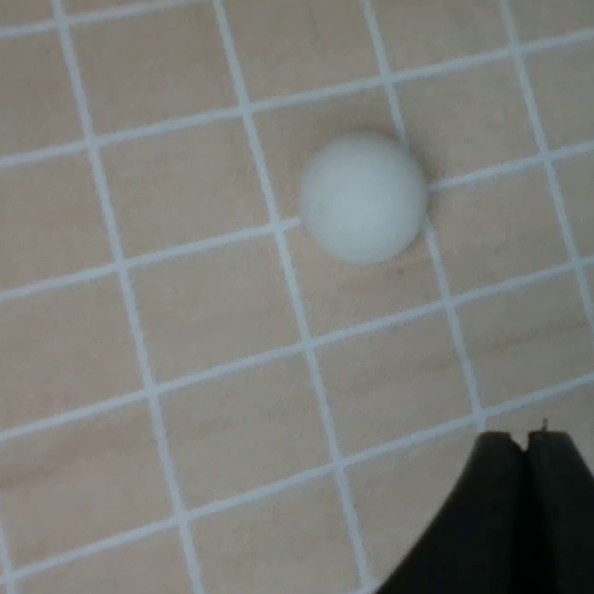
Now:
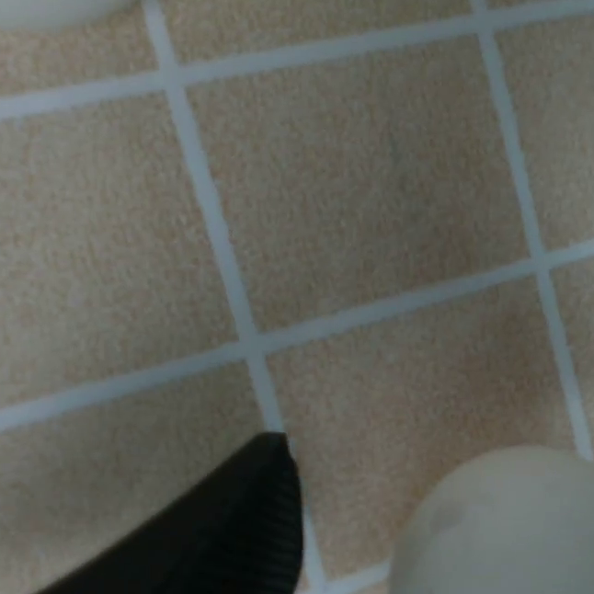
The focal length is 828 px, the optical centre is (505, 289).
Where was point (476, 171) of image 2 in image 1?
[345, 42]
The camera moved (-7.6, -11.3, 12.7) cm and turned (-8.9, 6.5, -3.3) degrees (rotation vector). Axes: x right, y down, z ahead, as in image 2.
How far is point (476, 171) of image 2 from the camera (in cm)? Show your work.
In image 1: (345, 42)
Lens distortion: small
Without the rotation = (345, 42) rotated by (8.9, -6.5, 3.3) degrees = (251, -129)
Shift in y = -129 - 171 = -300 px
Pixels from centre = -129 - 289 = -418 px
Depth = (focal length * move down - pixels from centre * move ahead) / shift = (828 * (-11.3) - (-418) * 12.7) / (-300) = (-9356.4 - (-5308.6)) / (-300) = -4047.8 / (-300) = 13.5 cm
